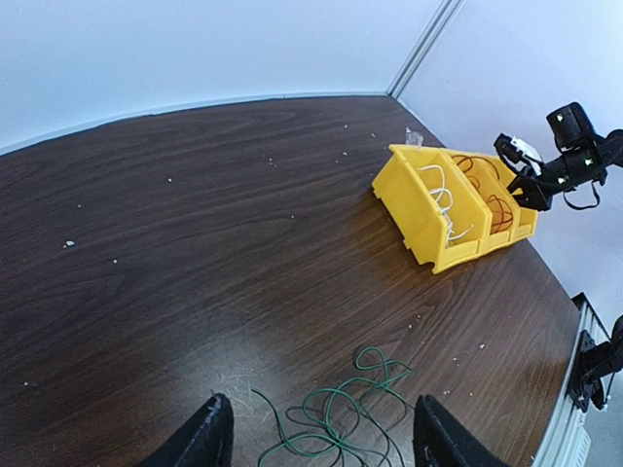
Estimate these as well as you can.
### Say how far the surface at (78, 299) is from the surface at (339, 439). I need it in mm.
267 millimeters.

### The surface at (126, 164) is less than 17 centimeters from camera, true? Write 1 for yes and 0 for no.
0

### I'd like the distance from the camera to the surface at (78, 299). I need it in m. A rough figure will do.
0.24 meters.

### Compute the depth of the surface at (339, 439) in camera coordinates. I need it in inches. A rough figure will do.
10 inches.

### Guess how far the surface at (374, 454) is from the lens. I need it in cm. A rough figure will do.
26 centimeters.

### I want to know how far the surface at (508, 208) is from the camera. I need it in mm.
506 millimeters.

